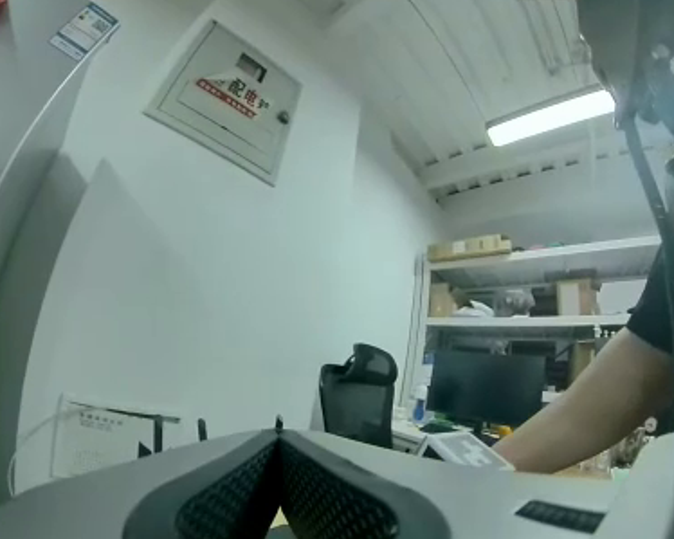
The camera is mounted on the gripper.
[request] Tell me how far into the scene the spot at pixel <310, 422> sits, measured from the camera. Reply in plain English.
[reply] That's 91cm.
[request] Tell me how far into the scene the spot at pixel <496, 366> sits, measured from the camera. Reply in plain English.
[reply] That's 133cm.
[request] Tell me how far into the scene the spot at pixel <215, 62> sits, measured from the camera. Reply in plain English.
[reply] That's 77cm.
